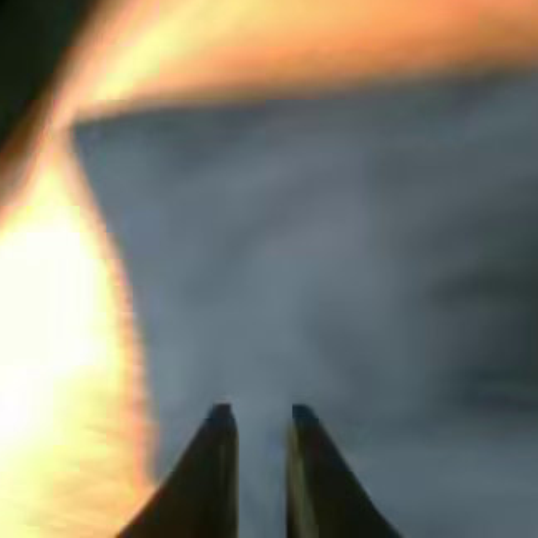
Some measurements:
measured depth of the navy cloth at (x=482, y=274) ... 158 millimeters
L/R of the navy cloth at (x=482, y=274) w.r.t. gripper ... right
